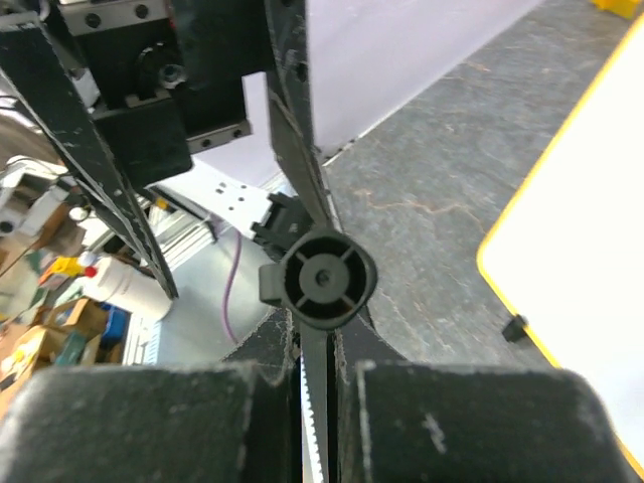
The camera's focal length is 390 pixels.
[request] camera to the spot at pixel (180, 157) distance pls
Give it in cm.
[reply] about 22.4 cm
[request] Please identify which of the spot at pixel (434, 335) and the spot at pixel (175, 348) is nearest the camera.
[reply] the spot at pixel (434, 335)
[request] How much extra depth does the spot at pixel (92, 319) have over the spot at pixel (165, 38), in cm?
[reply] about 242.4 cm
[request] Guess how far the spot at pixel (611, 160) is from the lens. Give it in cm.
[reply] about 32.1 cm
